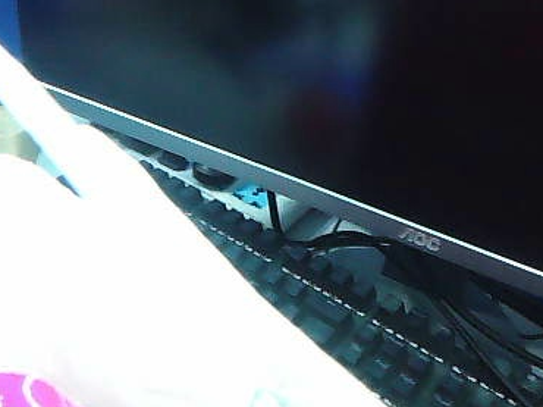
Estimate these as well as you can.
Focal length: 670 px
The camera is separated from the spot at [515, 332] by 526 mm.
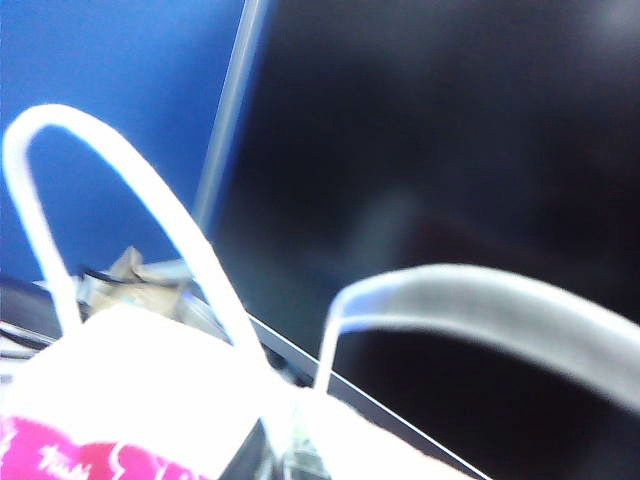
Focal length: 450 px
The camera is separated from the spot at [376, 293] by 340 mm.
